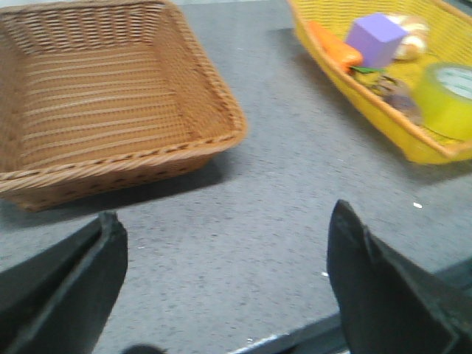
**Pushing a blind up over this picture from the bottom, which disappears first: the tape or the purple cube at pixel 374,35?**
the tape

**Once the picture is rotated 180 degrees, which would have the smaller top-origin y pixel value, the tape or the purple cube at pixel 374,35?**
the tape

